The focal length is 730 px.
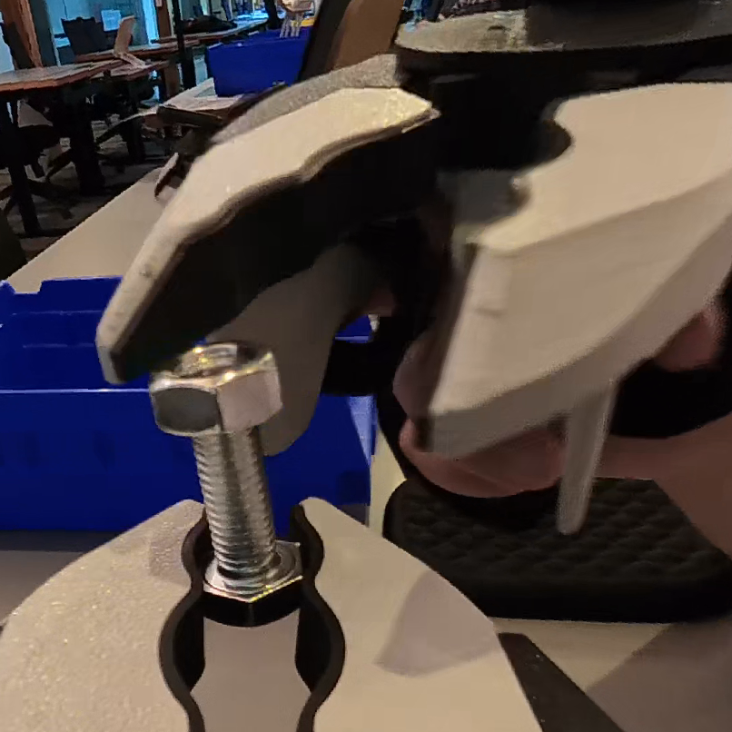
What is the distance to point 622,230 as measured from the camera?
9.3 centimetres

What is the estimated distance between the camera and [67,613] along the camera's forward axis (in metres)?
0.087

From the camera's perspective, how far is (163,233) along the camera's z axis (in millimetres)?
106

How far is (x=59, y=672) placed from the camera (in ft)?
0.249

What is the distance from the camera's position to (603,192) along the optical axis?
10.0cm

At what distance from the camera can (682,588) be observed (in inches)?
14.52

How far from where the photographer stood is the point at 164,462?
404mm

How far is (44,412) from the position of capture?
38.7 cm
